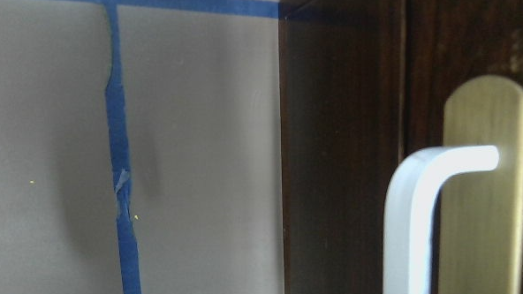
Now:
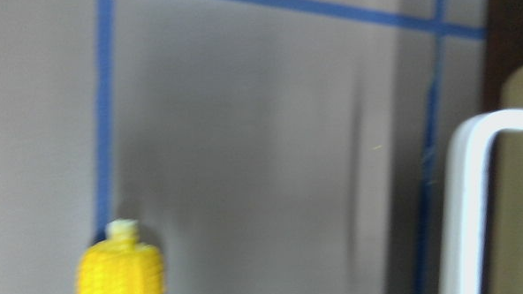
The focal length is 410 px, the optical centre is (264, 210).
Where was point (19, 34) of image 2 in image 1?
out of view
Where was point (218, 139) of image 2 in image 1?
out of view
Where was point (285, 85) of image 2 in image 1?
out of view
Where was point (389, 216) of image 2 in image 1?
[78, 273]
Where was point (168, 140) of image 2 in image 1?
out of view
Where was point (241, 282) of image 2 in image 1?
out of view
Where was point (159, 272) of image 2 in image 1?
out of view
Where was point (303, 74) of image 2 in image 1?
out of view
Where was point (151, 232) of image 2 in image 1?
out of view
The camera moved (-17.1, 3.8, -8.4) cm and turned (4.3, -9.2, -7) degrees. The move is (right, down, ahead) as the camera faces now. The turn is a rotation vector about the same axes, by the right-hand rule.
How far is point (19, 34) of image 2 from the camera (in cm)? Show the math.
In image 1: out of view, so can't triangulate
Depth by eye ~ 25.4 cm
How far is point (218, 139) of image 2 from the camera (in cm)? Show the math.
In image 1: out of view, so can't triangulate
Depth by eye ~ 28.9 cm
